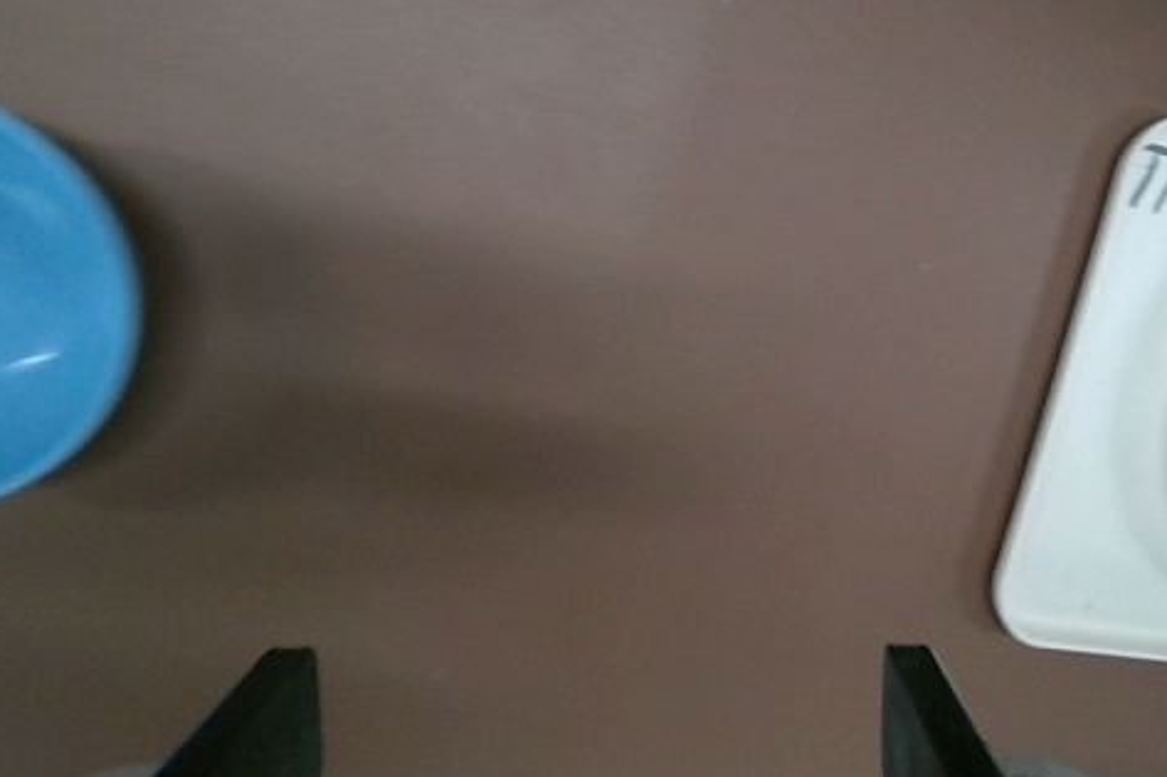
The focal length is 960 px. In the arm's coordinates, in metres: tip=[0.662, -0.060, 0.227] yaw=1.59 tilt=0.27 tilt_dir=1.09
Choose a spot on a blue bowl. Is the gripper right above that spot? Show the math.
Blue bowl: pixel (1, 262)
Going straight down, the gripper lands at: (501, 342)
Gap right in the image ≈ -0.165 m
Gap up in the image ≈ 0.046 m
Image right, in the arm's axes = (cos(yaw), sin(yaw)) = (cos(1.59), sin(1.59)) = (-0.019, 1.000)
Image up, in the arm's axes = (-sin(yaw), cos(yaw)) = (-1.000, -0.019)
Move = gap right × image right + gap up × image up = -0.165 × (-0.019, 1.000) + 0.046 × (-1.000, -0.019) = (-0.043, -0.166) m
Goal = tip + move = (0.662, -0.060) + (-0.043, -0.166) = (0.619, -0.226) m
Length of the move = √((-0.043)² + (-0.166)²) = 0.171 m
Lined up (within 0.02 m)? 0.171 ≥ 0.02, so no
